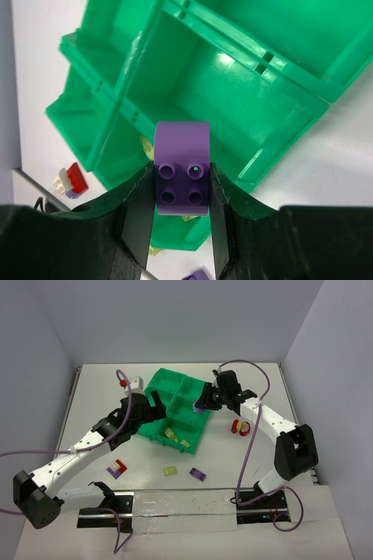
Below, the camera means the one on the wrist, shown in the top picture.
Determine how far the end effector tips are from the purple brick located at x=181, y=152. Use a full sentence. The straight-line distance between the gripper tips and the purple brick located at x=181, y=152 is 2.0 cm.
